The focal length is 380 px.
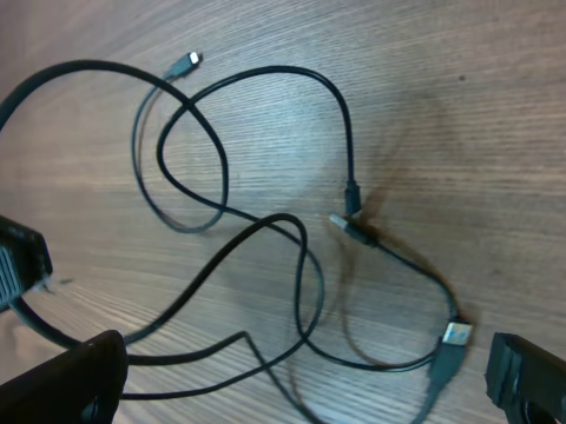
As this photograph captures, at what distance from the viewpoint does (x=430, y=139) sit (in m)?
0.204

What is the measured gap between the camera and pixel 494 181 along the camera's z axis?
18.5cm

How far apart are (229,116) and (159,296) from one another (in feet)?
0.616

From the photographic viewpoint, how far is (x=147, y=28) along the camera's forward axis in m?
0.363

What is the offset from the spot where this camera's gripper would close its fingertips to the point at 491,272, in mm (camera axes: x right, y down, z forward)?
(100, -3, 94)

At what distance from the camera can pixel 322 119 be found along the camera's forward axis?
0.813ft

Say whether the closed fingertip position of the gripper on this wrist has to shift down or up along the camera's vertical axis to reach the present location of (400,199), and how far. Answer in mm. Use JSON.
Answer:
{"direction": "up", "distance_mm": 42}

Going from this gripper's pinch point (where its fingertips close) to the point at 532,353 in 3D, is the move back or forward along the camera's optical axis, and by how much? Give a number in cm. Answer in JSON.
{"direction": "back", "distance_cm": 1.8}

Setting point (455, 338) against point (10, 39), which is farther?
point (10, 39)

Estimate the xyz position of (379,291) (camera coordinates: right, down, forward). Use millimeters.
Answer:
(59, 48, 229)

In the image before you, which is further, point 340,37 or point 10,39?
point 10,39

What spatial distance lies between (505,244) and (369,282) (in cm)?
8.1

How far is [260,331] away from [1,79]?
1.925 ft

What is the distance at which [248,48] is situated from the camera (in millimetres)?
285

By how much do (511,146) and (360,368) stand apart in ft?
0.519

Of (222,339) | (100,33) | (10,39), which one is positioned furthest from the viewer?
(10,39)

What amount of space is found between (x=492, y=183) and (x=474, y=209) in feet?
0.052

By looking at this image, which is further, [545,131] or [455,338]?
[455,338]

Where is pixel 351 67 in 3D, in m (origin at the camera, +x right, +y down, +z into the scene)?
(0.043, -0.089, 0.232)

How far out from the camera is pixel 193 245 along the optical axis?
13.33 inches

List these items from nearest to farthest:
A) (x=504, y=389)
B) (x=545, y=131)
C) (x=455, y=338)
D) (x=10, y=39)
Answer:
(x=504, y=389)
(x=545, y=131)
(x=455, y=338)
(x=10, y=39)

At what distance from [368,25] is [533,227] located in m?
0.147

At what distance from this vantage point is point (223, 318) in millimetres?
320

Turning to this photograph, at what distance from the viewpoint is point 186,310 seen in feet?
1.149

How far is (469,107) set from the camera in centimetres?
19.0

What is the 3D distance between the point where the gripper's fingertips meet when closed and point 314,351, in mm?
180

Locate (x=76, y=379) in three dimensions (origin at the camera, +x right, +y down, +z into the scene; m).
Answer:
(-0.040, 0.033, 0.078)
